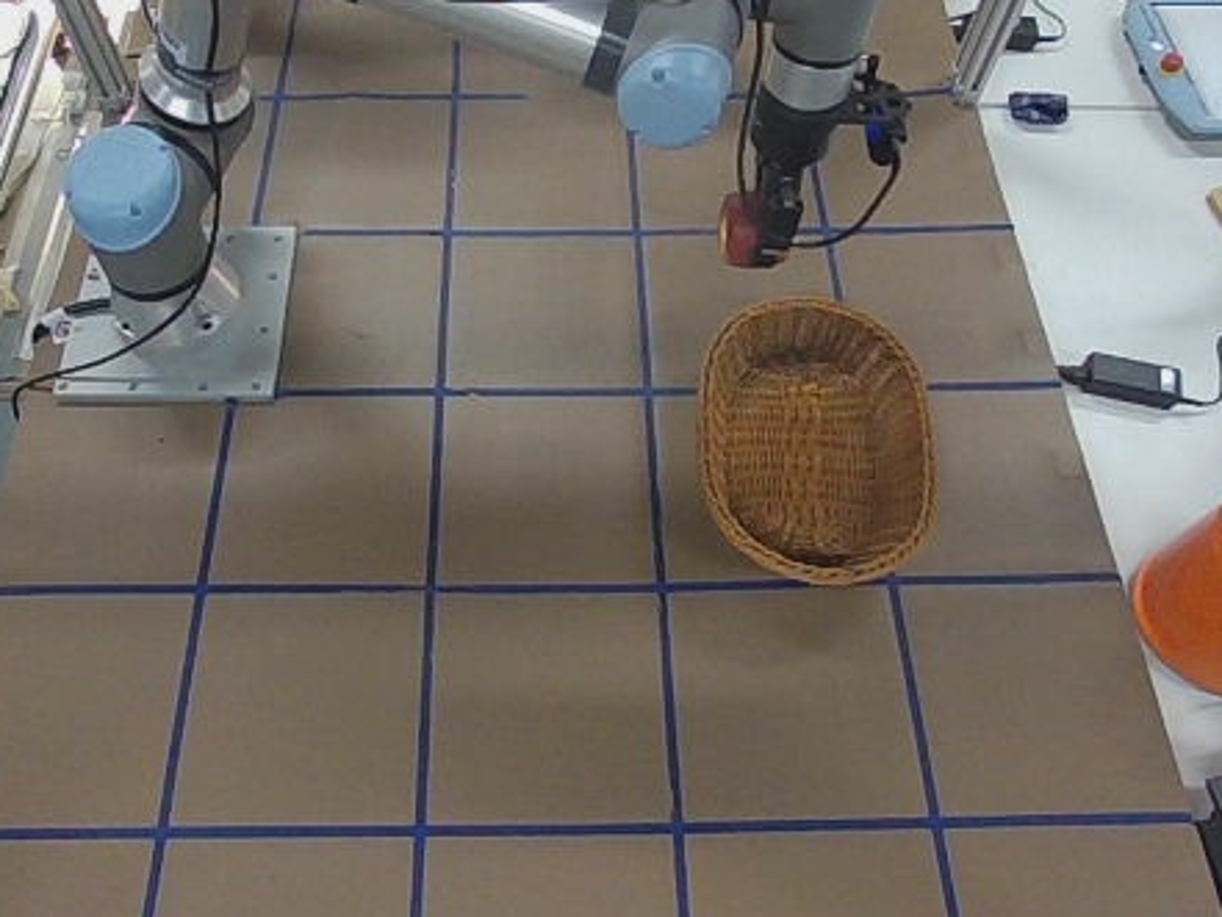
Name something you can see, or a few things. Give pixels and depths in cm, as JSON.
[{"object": "small blue device", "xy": [1023, 106], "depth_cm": 149.4}, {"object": "blue teach pendant", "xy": [1220, 67], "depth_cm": 151.4}, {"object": "black laptop power brick", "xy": [1145, 383], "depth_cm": 124.8}]
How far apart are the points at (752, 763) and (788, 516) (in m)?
0.261
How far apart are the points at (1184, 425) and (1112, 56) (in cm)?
66.2
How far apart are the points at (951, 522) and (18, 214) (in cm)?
215.3
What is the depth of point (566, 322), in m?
1.230
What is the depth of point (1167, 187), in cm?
144.3
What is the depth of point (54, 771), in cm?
97.5
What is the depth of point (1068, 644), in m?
1.029
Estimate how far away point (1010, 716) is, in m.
0.994
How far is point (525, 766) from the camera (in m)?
0.976
